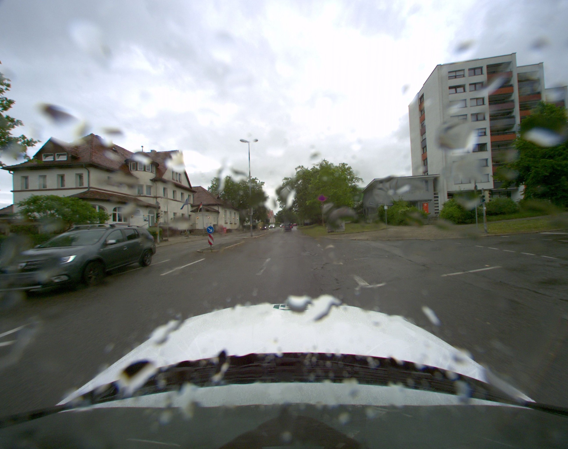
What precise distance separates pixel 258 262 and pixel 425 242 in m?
11.1

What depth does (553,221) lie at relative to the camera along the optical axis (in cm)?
1771

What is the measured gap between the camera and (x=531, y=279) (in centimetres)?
527

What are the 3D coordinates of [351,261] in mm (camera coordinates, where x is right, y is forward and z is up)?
(2464, 8263, -1461)

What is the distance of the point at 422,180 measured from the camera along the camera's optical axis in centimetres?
3914

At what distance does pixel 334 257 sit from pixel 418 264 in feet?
10.5

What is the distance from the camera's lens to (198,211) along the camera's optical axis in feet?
106

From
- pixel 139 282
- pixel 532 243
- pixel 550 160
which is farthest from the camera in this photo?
pixel 550 160

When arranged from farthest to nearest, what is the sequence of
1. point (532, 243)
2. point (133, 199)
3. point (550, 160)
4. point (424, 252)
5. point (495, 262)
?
point (133, 199)
point (550, 160)
point (532, 243)
point (424, 252)
point (495, 262)

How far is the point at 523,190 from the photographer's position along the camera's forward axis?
63.8 ft

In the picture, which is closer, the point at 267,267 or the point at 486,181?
the point at 267,267

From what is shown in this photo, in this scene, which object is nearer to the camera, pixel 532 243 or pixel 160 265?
pixel 160 265

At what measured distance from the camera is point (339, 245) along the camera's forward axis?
13589 mm

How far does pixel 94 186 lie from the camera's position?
2282cm

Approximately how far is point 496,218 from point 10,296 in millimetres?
35852

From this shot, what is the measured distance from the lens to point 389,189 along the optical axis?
39983 millimetres

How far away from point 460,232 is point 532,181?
9671mm

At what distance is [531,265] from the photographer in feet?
21.8

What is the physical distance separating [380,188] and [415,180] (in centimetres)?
626

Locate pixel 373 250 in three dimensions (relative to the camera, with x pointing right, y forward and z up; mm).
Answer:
(4421, 11023, -1377)

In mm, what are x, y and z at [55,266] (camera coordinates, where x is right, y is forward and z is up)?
(-5229, 4784, -963)

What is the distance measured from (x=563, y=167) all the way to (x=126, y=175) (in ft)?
141

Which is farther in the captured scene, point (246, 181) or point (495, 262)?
point (246, 181)
